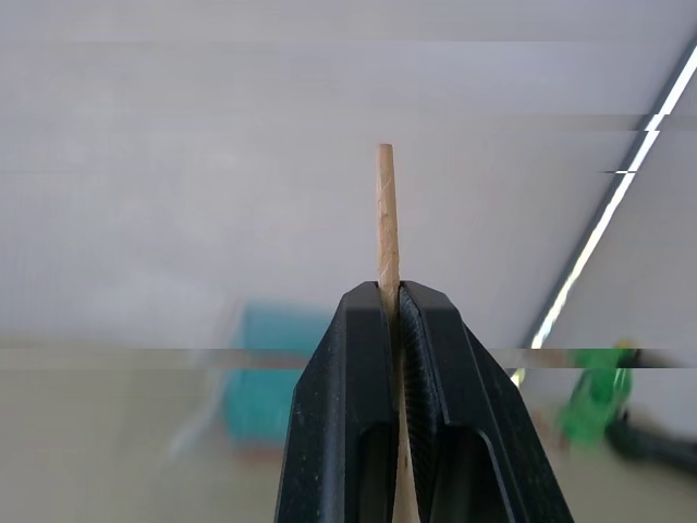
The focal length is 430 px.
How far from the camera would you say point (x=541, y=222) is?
84.2 centimeters
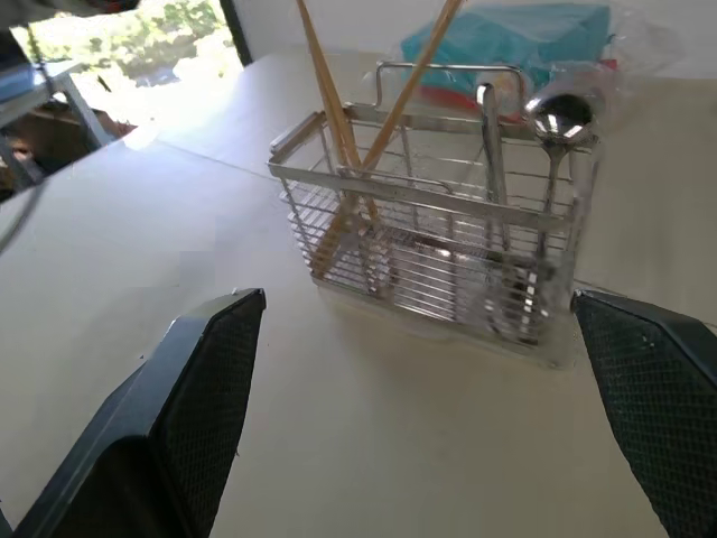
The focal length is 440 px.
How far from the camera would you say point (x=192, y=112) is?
77.3 centimeters
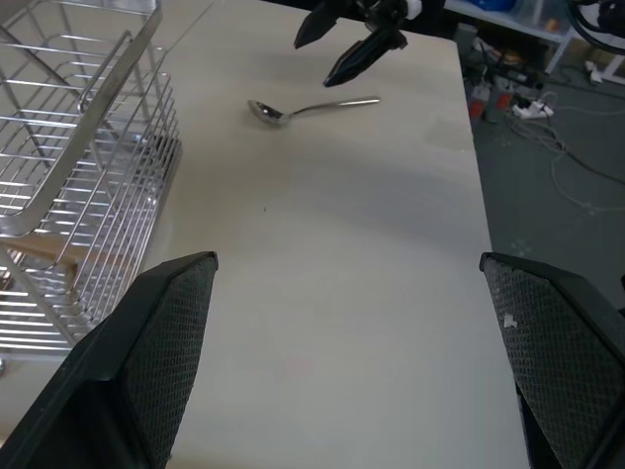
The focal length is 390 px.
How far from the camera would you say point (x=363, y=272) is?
30.9 centimeters
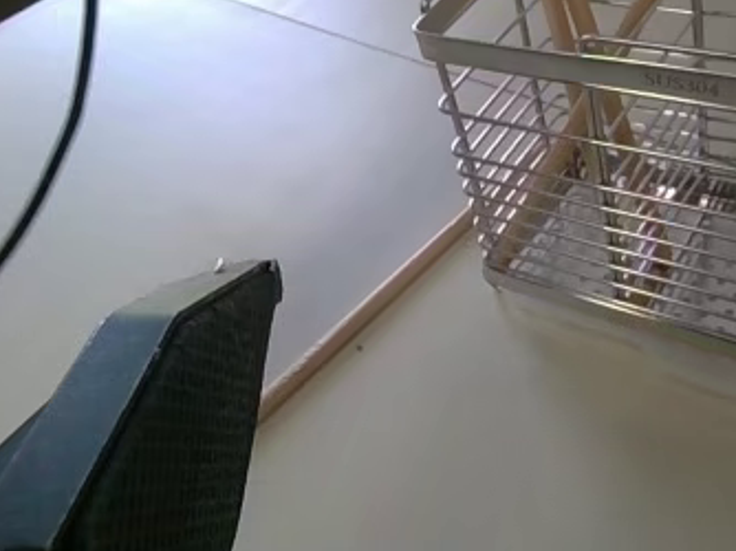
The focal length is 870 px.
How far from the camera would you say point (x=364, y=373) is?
37.8 centimeters
